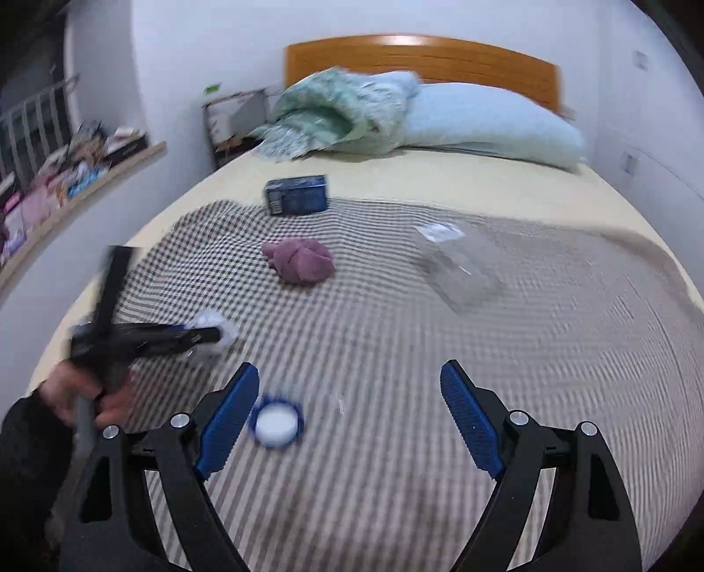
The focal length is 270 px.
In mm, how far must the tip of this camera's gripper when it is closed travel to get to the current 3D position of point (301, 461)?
146

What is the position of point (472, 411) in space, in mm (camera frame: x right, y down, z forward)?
(47, 46, 90)

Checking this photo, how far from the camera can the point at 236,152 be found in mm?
1441

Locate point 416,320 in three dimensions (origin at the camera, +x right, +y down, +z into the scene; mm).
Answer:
(80, 35, 325)

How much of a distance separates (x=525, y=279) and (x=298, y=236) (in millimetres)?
395

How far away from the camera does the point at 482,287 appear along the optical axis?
362mm

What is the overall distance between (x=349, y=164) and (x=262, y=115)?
45.21 inches

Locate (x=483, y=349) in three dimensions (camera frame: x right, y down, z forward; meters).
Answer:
(0.155, 0.067, 0.287)

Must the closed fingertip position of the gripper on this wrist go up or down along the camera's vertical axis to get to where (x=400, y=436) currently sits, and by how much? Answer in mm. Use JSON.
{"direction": "down", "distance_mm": 97}

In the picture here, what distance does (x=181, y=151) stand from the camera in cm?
122.6

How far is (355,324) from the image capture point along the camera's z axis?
1.064 feet

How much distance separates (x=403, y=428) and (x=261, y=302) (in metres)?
0.242

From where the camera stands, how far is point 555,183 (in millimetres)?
707

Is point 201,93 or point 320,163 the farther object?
point 201,93

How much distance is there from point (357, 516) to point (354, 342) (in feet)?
0.617

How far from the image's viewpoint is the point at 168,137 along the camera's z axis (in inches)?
42.82

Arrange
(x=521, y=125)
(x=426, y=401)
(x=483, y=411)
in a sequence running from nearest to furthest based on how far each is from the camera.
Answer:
(x=483, y=411) < (x=426, y=401) < (x=521, y=125)

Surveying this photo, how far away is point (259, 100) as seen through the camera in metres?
1.355

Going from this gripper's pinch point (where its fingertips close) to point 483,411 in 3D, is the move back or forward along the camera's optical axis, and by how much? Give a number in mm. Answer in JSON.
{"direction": "back", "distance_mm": 44}

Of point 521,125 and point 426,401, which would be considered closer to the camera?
point 426,401

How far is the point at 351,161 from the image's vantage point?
80.6 cm

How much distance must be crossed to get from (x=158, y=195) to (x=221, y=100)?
685 millimetres

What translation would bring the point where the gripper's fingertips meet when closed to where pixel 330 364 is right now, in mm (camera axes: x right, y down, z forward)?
(-23, 41, 154)

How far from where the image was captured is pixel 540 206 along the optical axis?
22.14 inches

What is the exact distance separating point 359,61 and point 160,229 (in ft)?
4.630

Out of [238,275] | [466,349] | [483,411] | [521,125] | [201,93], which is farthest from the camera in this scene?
[201,93]

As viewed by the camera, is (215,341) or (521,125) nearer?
(215,341)
